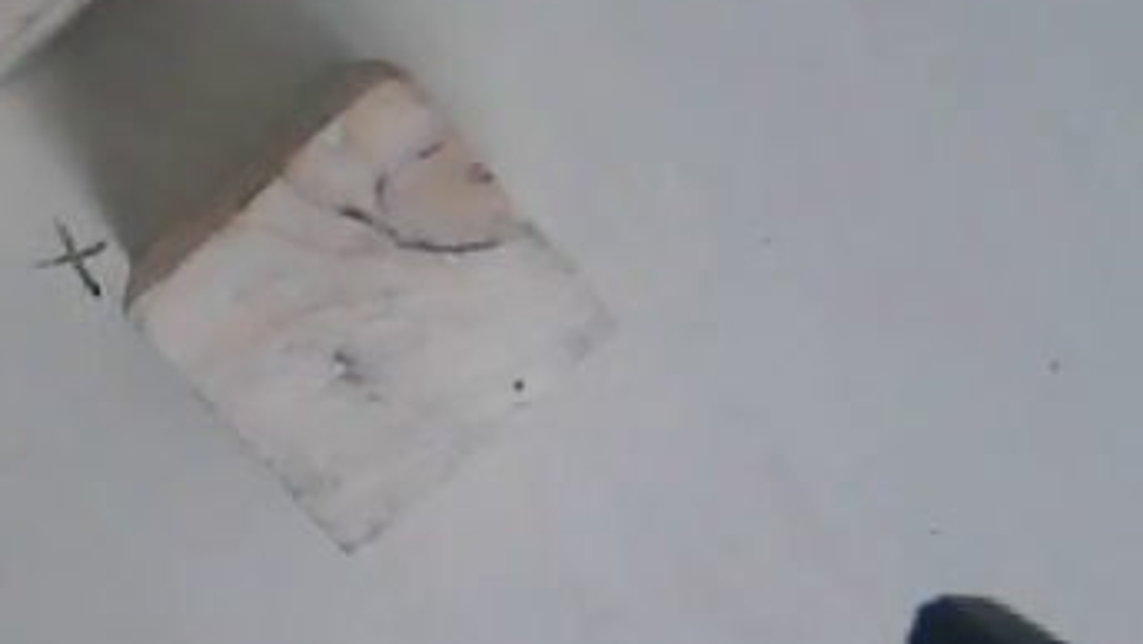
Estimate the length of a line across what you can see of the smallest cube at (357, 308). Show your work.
Physical size ≈ 3.9 cm
Endpoints: (227, 424), (501, 182)
Size in pixels = √((501 - 227)² + (424 - 182)²) = 366 px
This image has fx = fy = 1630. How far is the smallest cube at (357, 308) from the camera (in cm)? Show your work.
Distance = focal length · physical size / size in pixels = 1630 · 3.9 / 366 = 17.4 cm
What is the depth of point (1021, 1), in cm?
21.6
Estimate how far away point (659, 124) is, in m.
0.214
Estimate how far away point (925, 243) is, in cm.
22.0
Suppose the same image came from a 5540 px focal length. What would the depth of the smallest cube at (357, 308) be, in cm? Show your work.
Distance = focal length · physical size / size in pixels = 5540 · 3.9 / 366 = 59.0 cm
